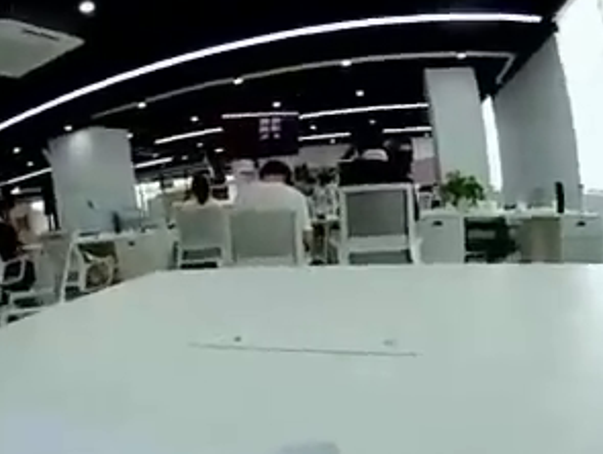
How far away does the spot at (467, 101) sit from the point where this was shot? [mm] Answer in JSON. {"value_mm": 5475}
Need the closer of the spot at (25, 403) and the spot at (193, 295) to the camera. Answer in JSON. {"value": "spot at (25, 403)"}
Let me check the distance from the spot at (467, 101) to the spot at (25, 403). [mm] Answer in JSON. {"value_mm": 6076}
Give me the depth of the spot at (35, 13). [mm] Answer in JSON. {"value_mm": 2611}
